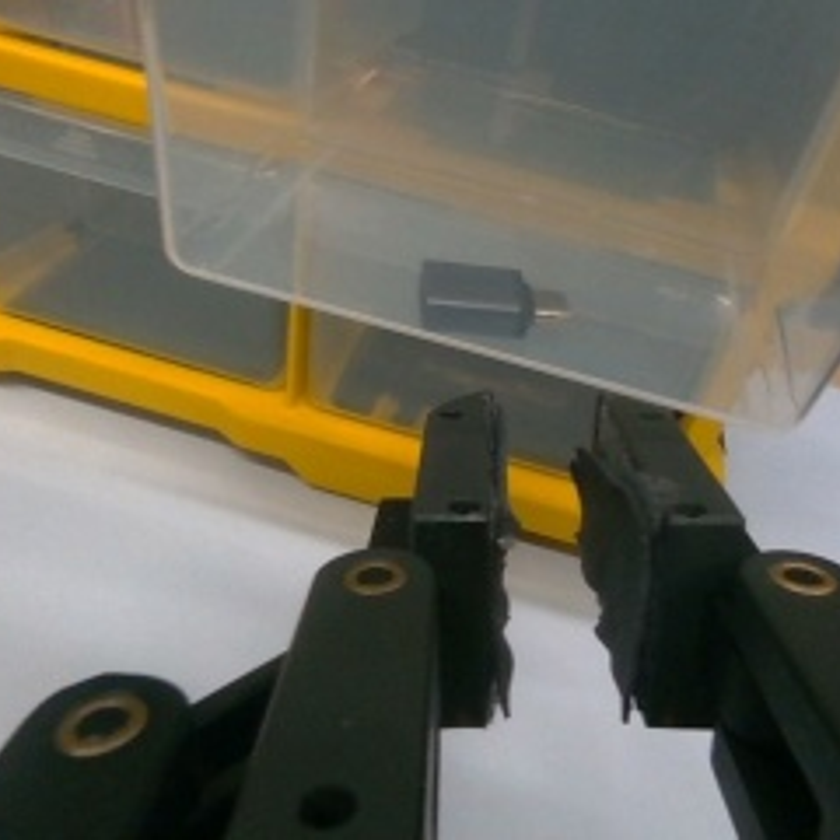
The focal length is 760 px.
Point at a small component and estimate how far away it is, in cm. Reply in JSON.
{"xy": [477, 299], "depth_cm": 13.0}
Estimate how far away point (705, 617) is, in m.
0.08
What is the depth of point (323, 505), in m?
0.26
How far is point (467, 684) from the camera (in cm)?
7.9
